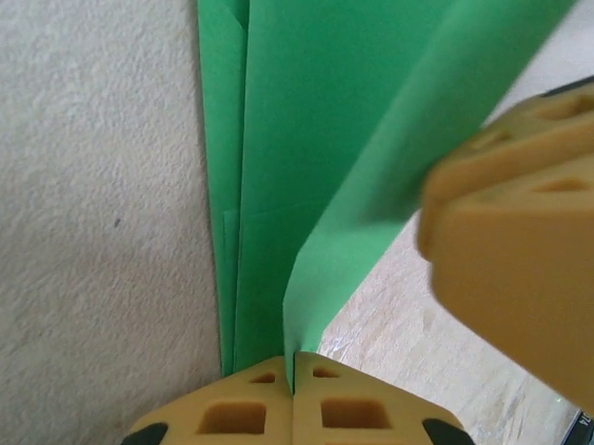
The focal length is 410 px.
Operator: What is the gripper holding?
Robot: Folded green paper or card
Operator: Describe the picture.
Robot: Yellow-orange gripper fingers pinch a folded piece of green paper-like material over a pale surface, with another yellow-orange part blurred at the right.
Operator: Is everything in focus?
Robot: No, the yellow-orange part at the right is blurry
Operator: Let me know whether the thin bright green paper sheet at (324, 130) is farther from the camera than 40 millimeters. (yes/no)
Robot: Yes
Operator: How far back from the point at (493, 305) is the point at (356, 378) along the optical axis (millimeters)?
Robot: 26 millimeters
Operator: What's the range from the camera to the point at (503, 127) (millimeters)?
Robot: 71 millimeters
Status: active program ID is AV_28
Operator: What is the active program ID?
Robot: AV_28
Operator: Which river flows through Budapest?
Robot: The Danube flows through Budapest.
Operator: What's the camera depth reading for the point at (116, 428) (millimeters)?
Robot: 70 millimeters
